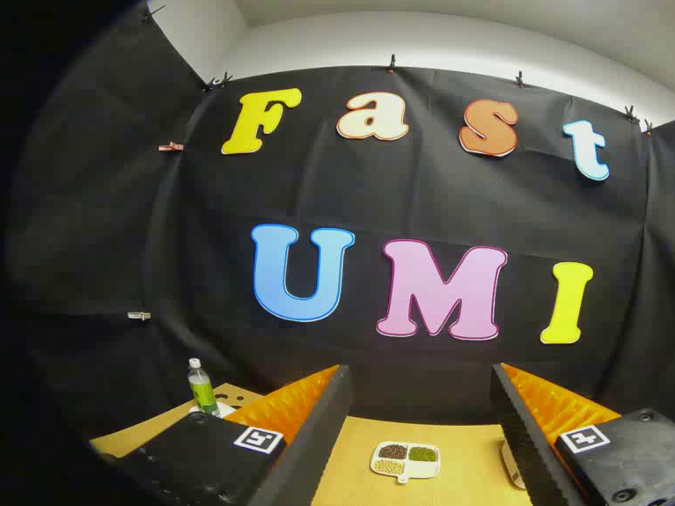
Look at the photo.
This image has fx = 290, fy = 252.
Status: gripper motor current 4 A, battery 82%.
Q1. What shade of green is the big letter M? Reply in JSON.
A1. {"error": "the letter M is not green", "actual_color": "pinkish purple"}

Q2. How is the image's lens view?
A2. Wide-angle, with dark rounded edges

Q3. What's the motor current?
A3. The gripper motor current is 4 A.

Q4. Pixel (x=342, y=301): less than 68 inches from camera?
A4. yes

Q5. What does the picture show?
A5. A gripper's two orange-and-black fingers reach over a light wooden surface with a bottle and a divided dish, in front of a black cloth with colourful letters spelling "Fast UMI".

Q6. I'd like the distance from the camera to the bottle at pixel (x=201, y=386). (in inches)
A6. 25.0 inches

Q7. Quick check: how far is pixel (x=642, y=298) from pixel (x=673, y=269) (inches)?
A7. 7.0 inches

